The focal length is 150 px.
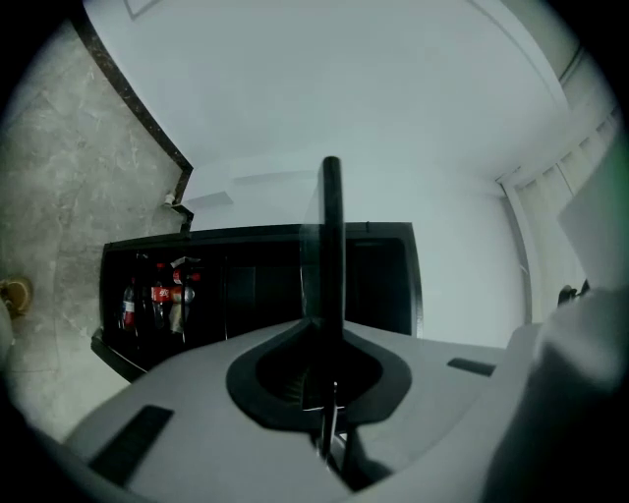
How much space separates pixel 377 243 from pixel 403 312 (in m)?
0.16

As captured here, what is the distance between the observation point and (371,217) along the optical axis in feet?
2.41

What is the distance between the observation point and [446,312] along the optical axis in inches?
24.55

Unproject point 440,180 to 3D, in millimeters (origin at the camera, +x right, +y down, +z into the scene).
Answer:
(893, -494, 822)

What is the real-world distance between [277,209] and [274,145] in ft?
1.22

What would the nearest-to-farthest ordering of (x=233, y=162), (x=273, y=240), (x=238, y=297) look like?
(x=273, y=240)
(x=238, y=297)
(x=233, y=162)

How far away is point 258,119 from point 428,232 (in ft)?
3.50

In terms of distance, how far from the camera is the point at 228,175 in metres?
0.72

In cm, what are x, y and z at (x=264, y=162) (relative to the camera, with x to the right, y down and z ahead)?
(-28.9, -49.1, 74.7)

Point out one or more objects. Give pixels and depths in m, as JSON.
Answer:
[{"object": "shelf", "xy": [267, 287], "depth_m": 0.551}]

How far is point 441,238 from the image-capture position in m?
0.72

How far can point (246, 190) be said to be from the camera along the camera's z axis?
0.74m

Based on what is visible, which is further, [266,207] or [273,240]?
[266,207]

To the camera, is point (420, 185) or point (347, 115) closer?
point (347, 115)

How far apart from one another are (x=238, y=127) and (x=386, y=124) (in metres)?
0.76

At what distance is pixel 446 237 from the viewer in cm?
72.9

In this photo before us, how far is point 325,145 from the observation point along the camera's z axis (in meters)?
0.74

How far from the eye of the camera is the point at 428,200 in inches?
30.56
